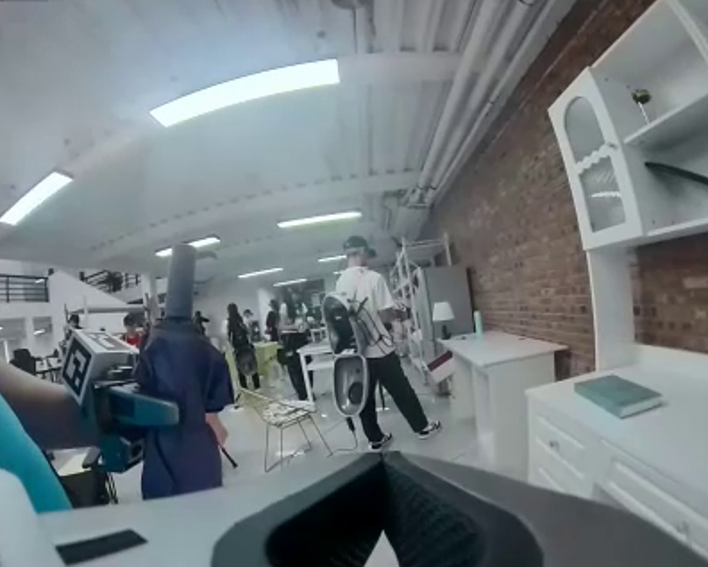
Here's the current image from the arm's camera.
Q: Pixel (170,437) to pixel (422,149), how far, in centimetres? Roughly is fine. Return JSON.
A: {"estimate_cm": 352}
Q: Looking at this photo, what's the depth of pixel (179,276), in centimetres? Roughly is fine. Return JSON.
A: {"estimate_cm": 31}
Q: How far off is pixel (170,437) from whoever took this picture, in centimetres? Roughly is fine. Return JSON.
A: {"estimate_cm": 23}
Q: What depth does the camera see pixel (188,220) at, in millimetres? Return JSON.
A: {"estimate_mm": 3899}
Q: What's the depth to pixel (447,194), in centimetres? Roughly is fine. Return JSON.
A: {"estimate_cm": 339}
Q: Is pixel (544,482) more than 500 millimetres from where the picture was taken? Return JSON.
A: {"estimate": true}
